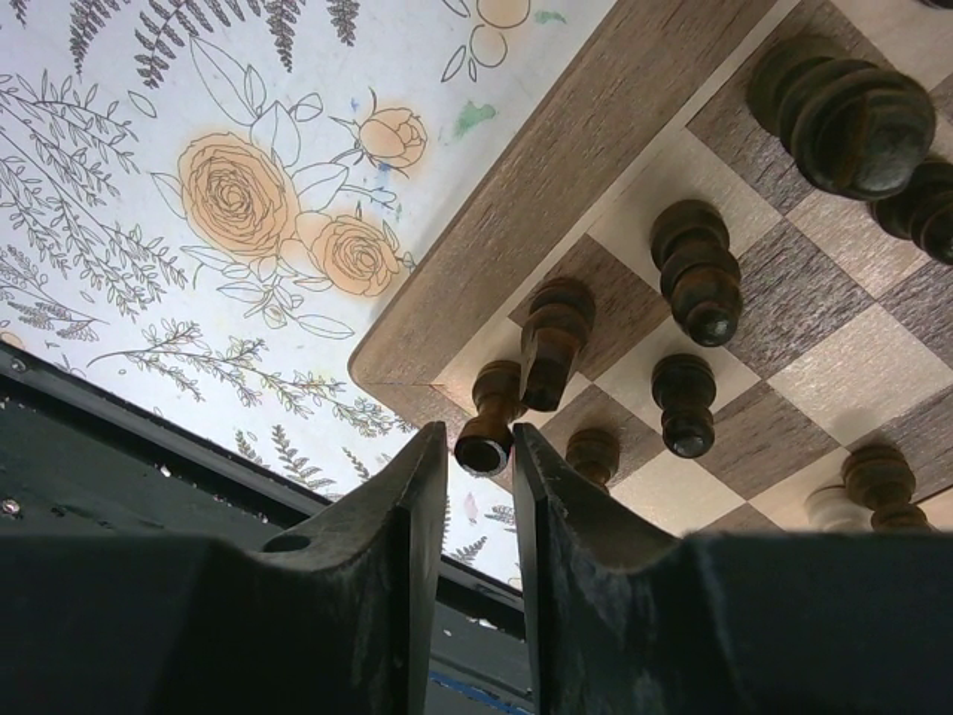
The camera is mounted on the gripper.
How should I move, left or right, to get my gripper in line with the dark pawn at (700, 279)?
Right
The dark pawn at (700, 279) — depth, in centimetres?
10.3 centimetres
